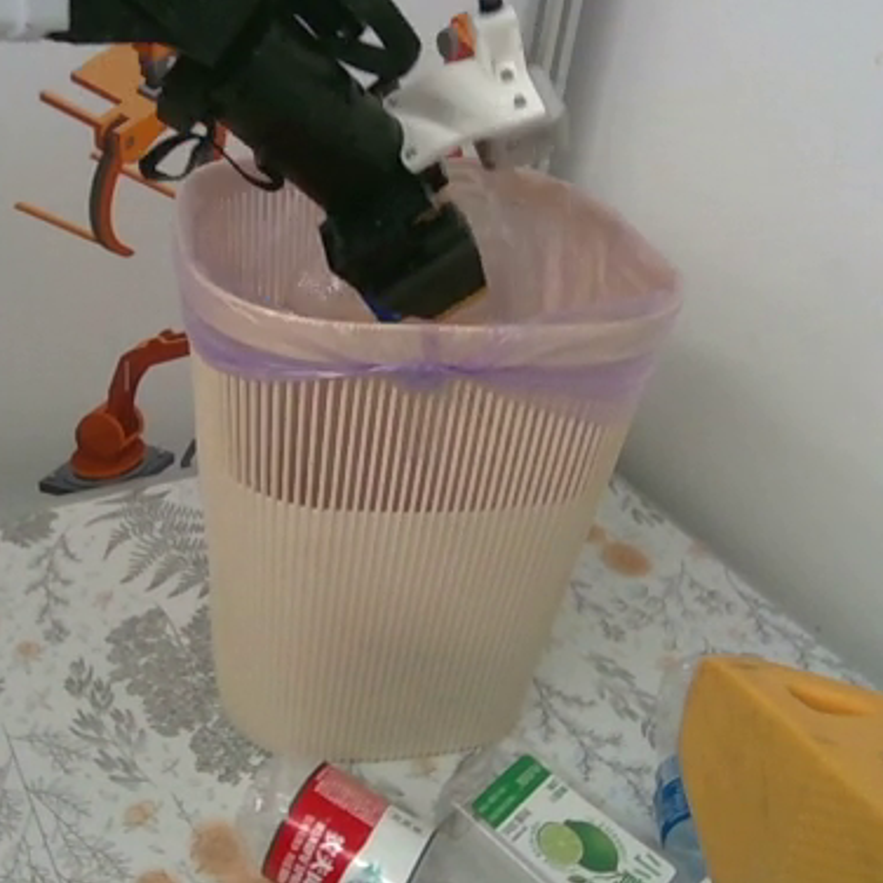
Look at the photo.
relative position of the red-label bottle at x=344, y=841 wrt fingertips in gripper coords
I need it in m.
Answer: right by 0.015 m; down by 0.320 m; forward by 0.222 m
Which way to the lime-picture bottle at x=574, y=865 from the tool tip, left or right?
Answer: right
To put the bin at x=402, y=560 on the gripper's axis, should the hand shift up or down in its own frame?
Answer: down
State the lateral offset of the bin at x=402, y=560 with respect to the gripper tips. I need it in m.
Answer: right by 0.046 m
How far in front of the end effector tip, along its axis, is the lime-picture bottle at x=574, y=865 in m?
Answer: 0.232 m
